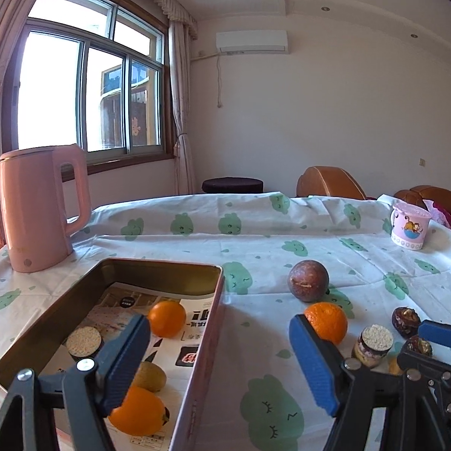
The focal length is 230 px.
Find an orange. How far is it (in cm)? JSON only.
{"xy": [327, 319], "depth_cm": 17.8}
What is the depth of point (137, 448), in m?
0.106
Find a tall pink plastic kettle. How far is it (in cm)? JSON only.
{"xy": [37, 230], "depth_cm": 30.3}
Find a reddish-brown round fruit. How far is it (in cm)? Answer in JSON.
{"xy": [308, 278], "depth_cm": 23.3}
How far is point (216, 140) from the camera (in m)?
2.351
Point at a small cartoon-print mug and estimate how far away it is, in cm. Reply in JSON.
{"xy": [410, 220], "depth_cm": 35.4}
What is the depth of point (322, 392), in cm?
6.8
